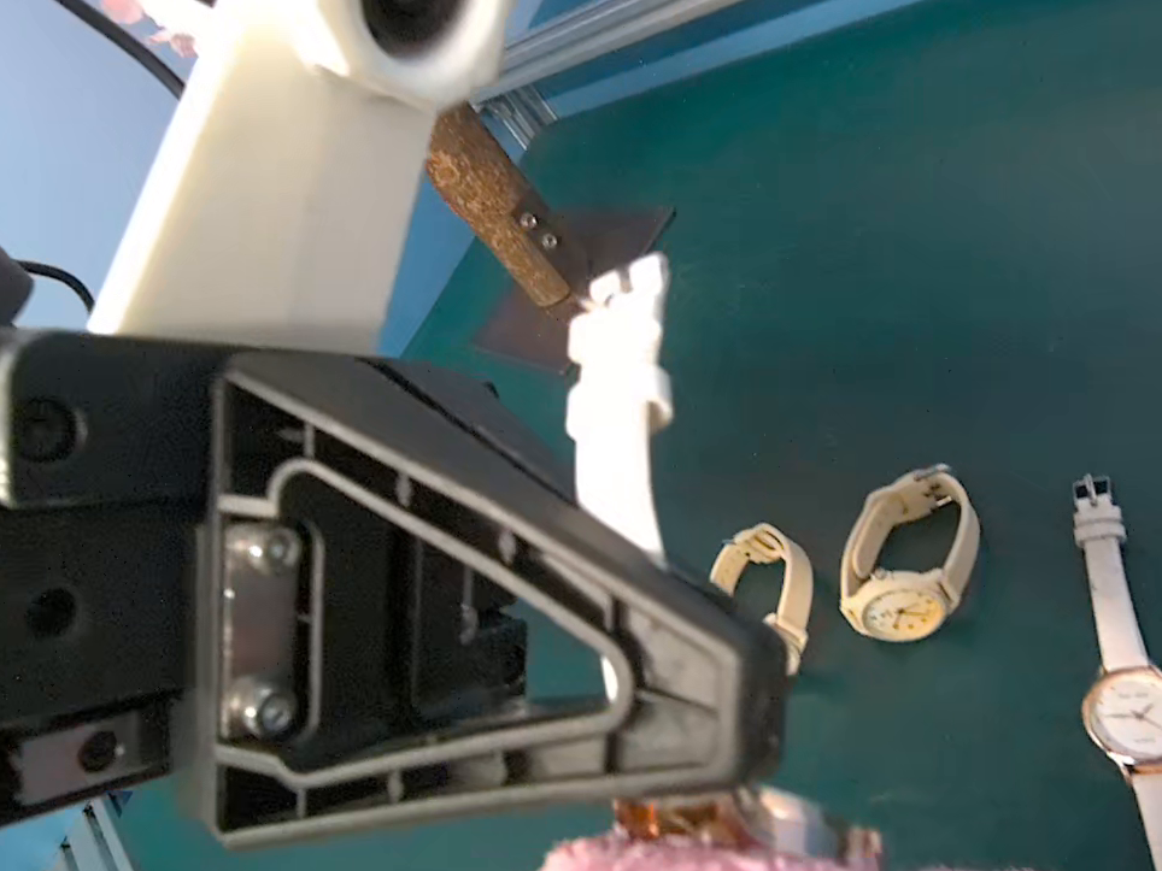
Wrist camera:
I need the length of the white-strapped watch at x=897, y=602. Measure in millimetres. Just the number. 74
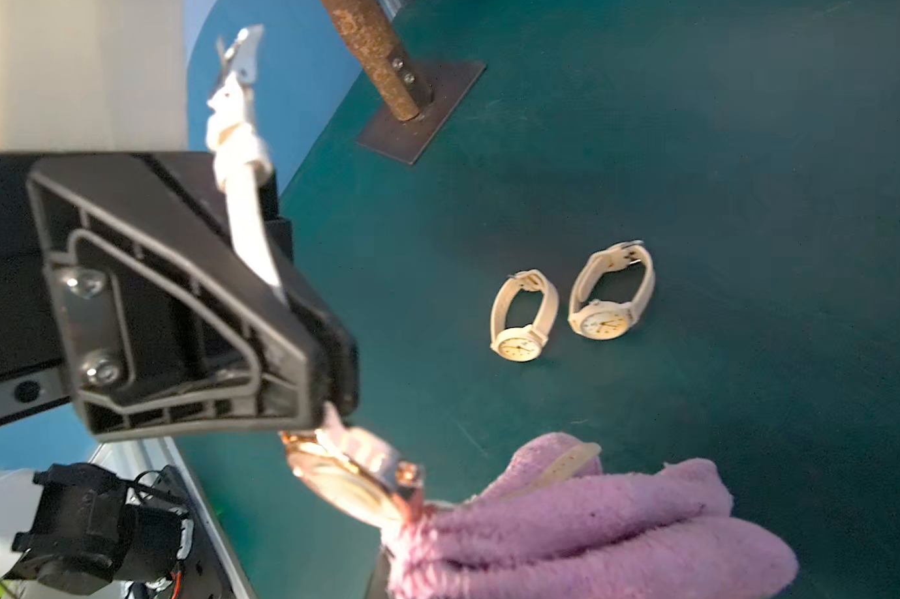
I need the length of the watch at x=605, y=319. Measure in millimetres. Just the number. 74
